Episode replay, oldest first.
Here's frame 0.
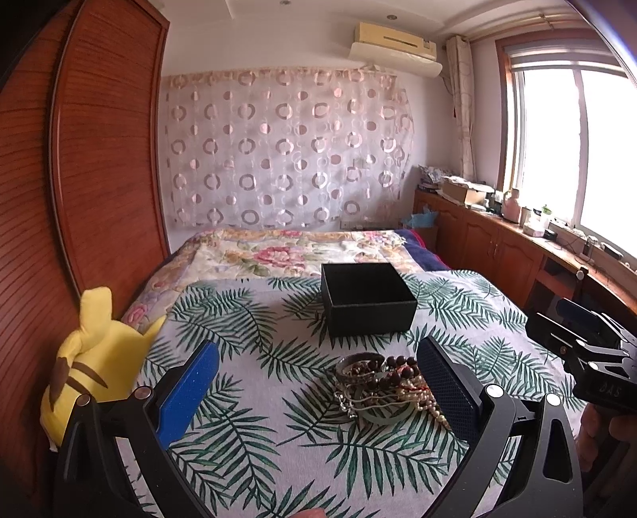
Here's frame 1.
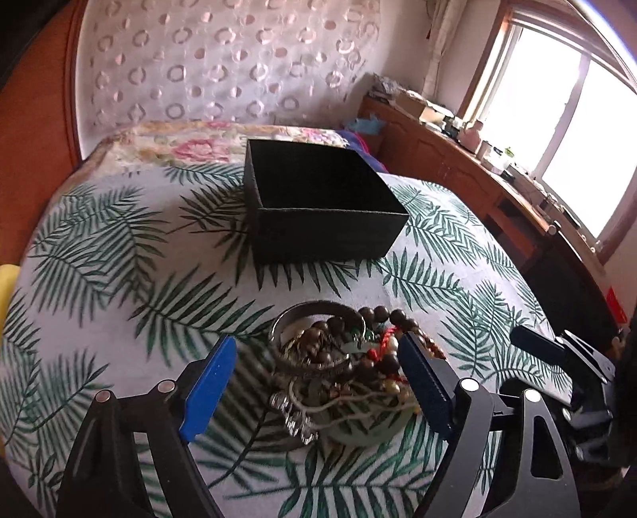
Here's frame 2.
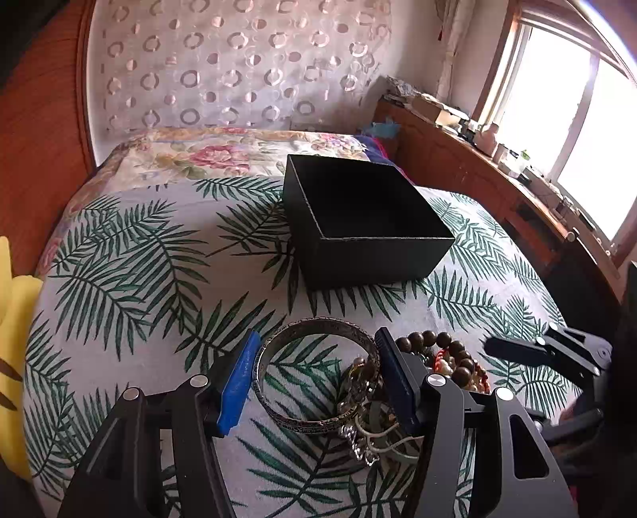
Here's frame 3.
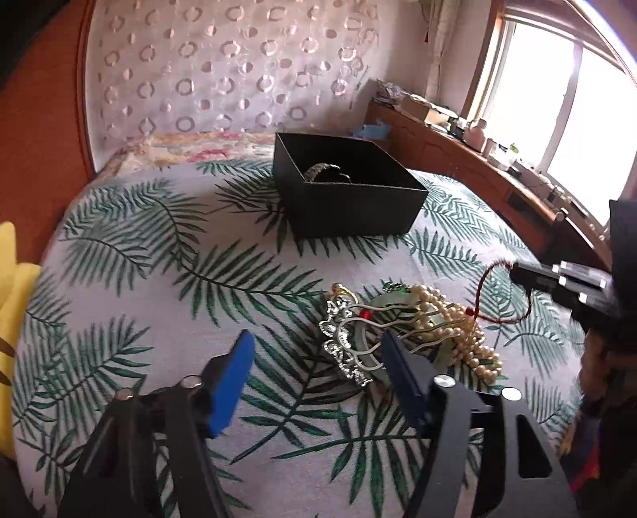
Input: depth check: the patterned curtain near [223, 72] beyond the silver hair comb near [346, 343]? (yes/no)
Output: yes
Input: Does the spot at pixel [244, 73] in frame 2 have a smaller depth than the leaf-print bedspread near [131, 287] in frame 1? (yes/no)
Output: no
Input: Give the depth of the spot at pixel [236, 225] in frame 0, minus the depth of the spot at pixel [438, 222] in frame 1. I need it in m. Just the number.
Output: 1.82
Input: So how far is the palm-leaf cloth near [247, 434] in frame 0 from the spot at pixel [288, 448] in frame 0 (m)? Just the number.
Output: 0.05
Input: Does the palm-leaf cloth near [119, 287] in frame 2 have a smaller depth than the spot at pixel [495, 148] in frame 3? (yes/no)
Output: yes
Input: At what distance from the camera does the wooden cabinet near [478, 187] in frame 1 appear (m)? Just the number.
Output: 1.10
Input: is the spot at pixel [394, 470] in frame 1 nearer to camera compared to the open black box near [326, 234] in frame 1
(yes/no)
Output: yes
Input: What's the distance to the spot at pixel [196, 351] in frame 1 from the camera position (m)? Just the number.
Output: 0.14
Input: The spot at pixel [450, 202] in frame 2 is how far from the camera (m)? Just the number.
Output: 0.37
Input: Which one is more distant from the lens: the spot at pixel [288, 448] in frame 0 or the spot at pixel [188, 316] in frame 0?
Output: spot at pixel [188, 316] in frame 0
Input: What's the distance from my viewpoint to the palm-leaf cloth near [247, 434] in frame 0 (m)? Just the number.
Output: 0.20
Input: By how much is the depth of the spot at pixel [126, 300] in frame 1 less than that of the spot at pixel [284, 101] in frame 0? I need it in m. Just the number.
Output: 1.57
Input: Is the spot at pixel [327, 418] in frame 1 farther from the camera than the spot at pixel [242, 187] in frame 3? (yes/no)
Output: no
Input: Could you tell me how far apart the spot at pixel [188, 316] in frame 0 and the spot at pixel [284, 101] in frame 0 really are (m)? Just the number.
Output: 2.03
